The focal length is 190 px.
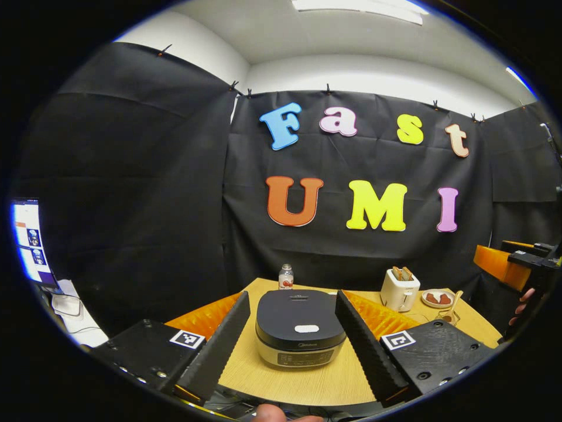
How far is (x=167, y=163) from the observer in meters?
0.728

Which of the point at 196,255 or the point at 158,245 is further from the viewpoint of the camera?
the point at 196,255

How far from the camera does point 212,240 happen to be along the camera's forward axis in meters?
1.004

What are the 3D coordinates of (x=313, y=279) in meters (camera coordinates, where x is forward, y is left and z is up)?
(0.971, -0.175, -0.438)

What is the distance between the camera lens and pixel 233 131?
108.3 cm

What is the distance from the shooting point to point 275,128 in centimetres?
106.6

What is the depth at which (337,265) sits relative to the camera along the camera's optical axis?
3.110 feet

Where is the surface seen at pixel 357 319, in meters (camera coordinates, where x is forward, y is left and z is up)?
(0.090, -0.046, -0.076)

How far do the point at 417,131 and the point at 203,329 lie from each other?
128.1 centimetres

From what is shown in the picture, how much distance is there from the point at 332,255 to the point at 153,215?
3.033 feet

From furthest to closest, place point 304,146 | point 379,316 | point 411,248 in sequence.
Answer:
point 304,146 > point 411,248 > point 379,316

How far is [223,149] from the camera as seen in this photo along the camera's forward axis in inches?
40.66

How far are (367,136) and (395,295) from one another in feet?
3.153

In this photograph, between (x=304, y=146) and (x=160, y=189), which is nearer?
(x=160, y=189)

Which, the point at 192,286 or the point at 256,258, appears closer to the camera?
the point at 192,286

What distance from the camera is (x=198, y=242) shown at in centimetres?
91.7

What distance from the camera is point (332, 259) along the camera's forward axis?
95.9cm

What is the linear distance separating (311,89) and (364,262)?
4.306ft

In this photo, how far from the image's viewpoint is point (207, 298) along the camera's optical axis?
3.068 ft

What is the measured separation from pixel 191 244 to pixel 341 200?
0.843 m

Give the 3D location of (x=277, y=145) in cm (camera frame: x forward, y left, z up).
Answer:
(106.5, 2.6, 44.5)

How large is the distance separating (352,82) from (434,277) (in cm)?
157.4

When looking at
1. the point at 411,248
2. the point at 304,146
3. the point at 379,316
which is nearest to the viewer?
the point at 379,316
